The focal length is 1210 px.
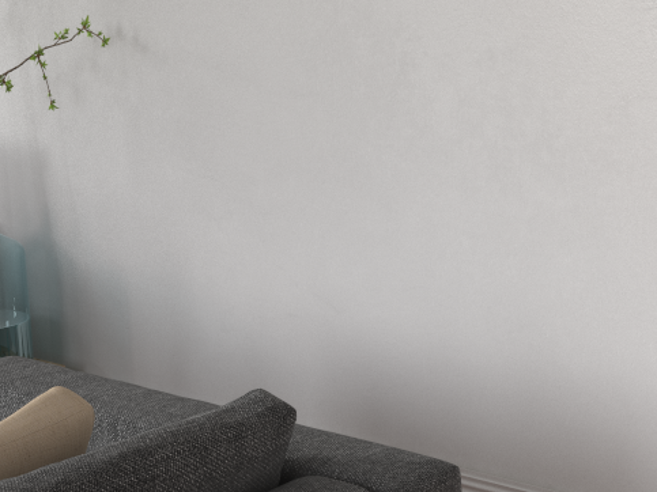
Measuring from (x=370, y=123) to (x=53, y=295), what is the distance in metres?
1.51

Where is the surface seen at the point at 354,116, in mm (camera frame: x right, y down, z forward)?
(66, -338, 3195)

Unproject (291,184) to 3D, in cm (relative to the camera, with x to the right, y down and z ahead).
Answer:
(-10, -17, 337)

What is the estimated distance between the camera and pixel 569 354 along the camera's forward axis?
2.90 m

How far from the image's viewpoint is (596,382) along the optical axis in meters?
2.86

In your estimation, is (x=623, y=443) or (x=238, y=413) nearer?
(x=238, y=413)

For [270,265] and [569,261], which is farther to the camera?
[270,265]

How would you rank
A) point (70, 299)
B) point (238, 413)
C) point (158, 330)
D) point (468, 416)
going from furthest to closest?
point (70, 299) > point (158, 330) > point (468, 416) > point (238, 413)

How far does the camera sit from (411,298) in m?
3.16

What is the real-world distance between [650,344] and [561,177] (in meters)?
0.43

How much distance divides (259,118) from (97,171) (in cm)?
73

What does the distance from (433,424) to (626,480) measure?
21.4 inches

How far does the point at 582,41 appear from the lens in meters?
2.76

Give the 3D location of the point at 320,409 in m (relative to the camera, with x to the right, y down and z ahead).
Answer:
(-0.02, 0.47, 3.42)

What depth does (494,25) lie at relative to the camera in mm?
2898

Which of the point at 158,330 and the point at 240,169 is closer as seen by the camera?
the point at 240,169

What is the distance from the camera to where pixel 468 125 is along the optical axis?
2981mm

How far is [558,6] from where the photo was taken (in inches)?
110

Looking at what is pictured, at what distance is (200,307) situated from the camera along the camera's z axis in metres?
3.67

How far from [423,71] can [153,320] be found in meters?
1.30

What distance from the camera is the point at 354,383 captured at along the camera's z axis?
3.33 m

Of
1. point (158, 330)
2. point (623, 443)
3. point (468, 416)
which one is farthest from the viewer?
point (158, 330)

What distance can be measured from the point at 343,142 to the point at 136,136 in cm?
81
